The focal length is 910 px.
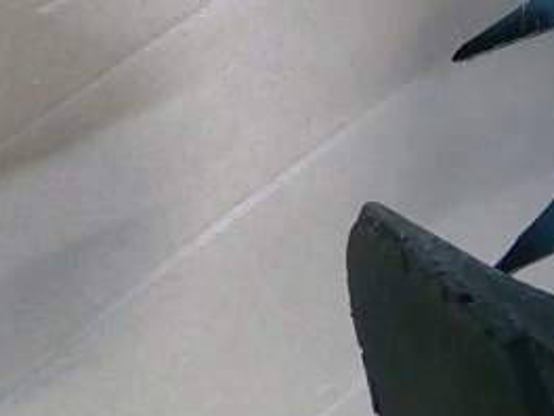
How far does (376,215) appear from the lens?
0.142 meters

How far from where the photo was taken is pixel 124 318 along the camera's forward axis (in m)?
0.196

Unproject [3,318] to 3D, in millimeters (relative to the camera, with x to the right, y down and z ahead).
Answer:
(-53, 22, 173)

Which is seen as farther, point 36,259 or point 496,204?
point 496,204

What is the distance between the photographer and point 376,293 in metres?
0.139

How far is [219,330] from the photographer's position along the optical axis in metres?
0.220

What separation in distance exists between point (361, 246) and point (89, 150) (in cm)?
5.5

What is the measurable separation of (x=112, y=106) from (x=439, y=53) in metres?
0.092

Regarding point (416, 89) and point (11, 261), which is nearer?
point (11, 261)

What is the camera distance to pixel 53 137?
160mm

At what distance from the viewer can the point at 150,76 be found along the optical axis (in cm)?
16.8

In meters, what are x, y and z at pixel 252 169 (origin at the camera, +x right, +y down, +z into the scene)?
(-0.006, -0.009, 0.200)

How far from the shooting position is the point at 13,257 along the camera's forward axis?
0.167 metres

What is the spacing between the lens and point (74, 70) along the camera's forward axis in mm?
156

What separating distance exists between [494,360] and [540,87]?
0.579 feet

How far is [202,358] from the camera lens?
221 mm

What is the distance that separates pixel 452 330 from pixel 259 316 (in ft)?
0.398

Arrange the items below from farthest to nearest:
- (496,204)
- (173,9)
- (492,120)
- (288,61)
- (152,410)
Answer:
(496,204)
(492,120)
(152,410)
(288,61)
(173,9)

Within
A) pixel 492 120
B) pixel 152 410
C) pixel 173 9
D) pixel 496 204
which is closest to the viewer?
pixel 173 9

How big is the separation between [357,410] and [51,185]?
0.149 metres

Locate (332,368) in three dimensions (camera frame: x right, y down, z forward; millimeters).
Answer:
(14, 44, 263)
